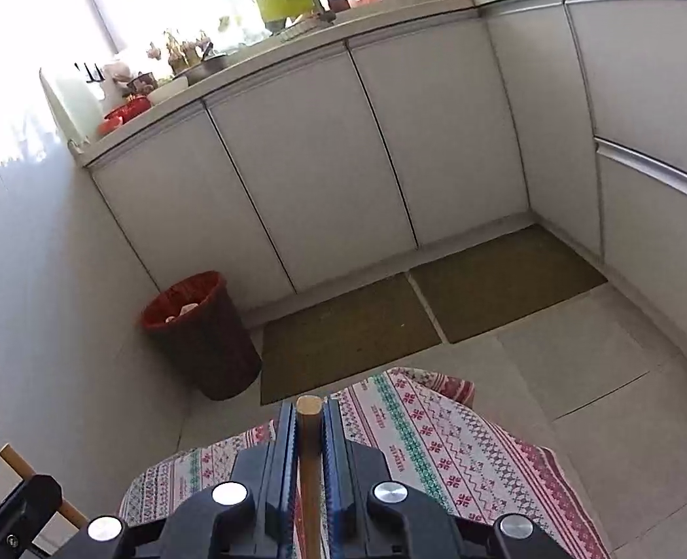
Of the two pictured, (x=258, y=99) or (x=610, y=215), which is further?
(x=258, y=99)

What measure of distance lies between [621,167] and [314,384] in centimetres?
89.6

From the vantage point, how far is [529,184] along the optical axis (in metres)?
1.14

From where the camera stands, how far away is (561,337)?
84.6cm

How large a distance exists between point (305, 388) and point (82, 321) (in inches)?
22.97

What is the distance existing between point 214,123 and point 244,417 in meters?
0.79

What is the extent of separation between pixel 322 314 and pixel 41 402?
2.823 feet

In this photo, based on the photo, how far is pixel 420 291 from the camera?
1192mm

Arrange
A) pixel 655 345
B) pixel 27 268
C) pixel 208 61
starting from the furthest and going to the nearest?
1. pixel 208 61
2. pixel 655 345
3. pixel 27 268

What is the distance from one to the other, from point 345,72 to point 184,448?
1085 millimetres

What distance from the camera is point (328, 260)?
48.33 inches

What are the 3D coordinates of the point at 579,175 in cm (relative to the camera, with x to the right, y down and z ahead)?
(57.7, -26.5, 84.2)

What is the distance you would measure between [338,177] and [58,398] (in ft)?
2.90

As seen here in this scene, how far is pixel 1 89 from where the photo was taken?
0.64 metres

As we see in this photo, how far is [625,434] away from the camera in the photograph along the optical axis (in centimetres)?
57.9

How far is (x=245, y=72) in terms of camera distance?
0.92 m

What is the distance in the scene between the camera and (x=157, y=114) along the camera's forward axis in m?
0.93

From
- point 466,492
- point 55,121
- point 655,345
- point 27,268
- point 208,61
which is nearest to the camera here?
point 466,492

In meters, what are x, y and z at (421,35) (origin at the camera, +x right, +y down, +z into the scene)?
(0.220, -0.658, 0.927)

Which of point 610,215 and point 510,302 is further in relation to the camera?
point 510,302

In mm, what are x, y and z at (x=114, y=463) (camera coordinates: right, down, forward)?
(-484, 385, 693)

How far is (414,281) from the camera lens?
1240 millimetres
